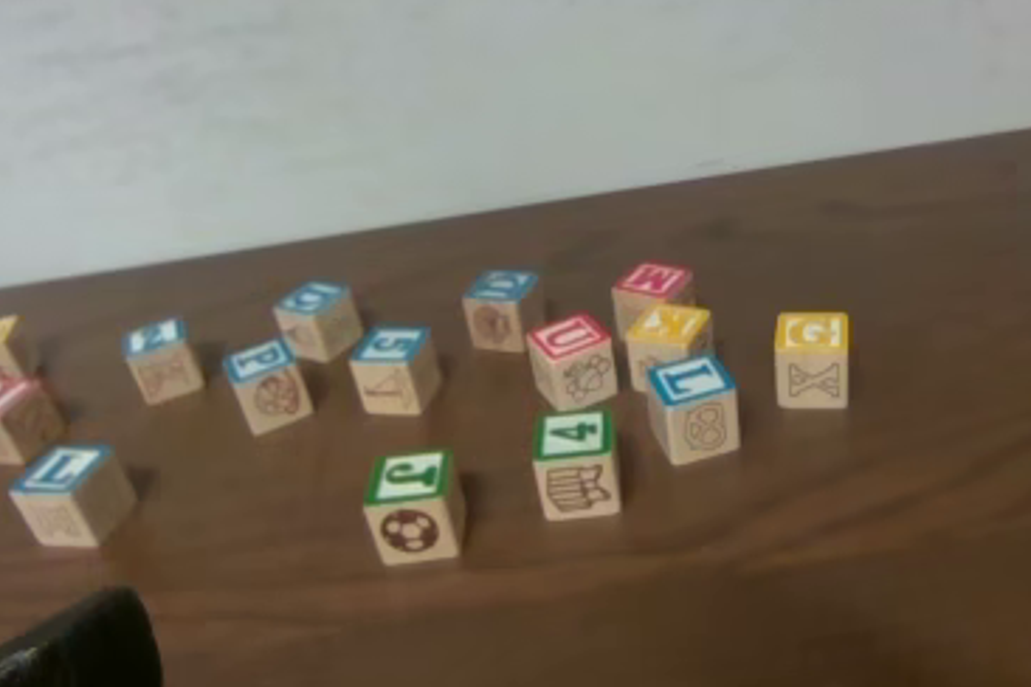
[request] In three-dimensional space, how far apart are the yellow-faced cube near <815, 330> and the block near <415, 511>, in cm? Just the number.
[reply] 18.2
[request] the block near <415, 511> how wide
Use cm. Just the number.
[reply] 3.5
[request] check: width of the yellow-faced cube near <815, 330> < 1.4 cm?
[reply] no
